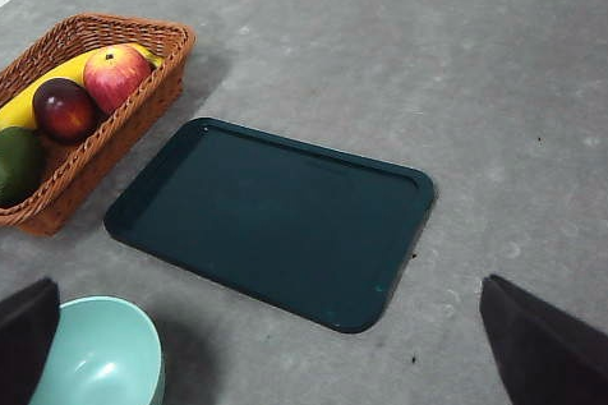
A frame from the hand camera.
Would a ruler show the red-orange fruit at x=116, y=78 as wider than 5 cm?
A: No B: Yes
B: Yes
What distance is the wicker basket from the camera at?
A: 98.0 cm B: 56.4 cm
B: 56.4 cm
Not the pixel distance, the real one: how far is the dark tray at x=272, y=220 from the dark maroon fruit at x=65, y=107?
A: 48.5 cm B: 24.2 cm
B: 24.2 cm
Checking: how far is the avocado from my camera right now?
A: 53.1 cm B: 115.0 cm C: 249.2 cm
A: 53.1 cm
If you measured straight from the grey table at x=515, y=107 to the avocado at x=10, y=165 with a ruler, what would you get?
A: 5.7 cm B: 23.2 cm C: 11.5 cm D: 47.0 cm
D: 47.0 cm
